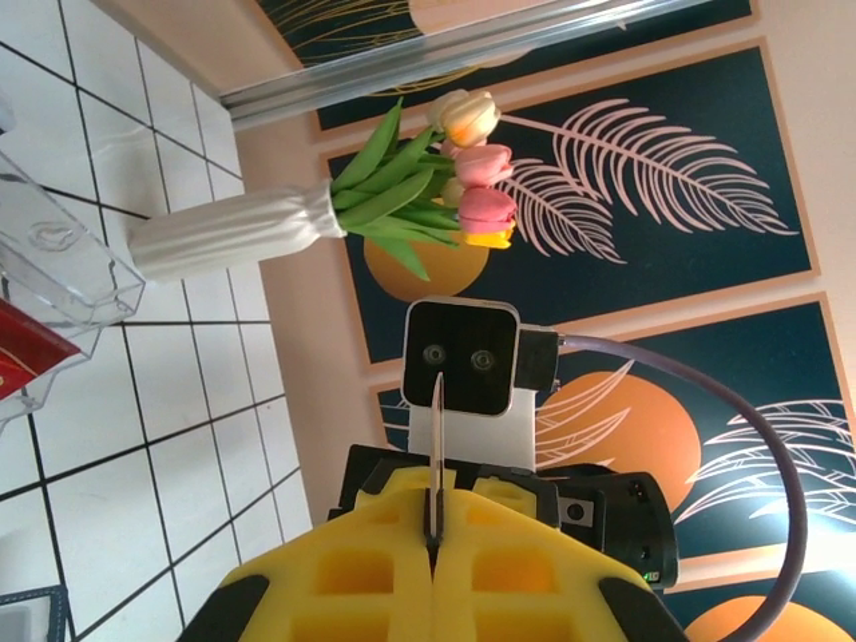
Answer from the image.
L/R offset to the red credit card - Left: 20 centimetres.
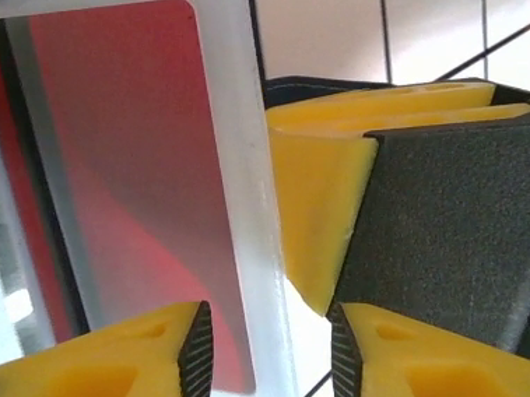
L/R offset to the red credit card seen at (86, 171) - Left: 4 centimetres.
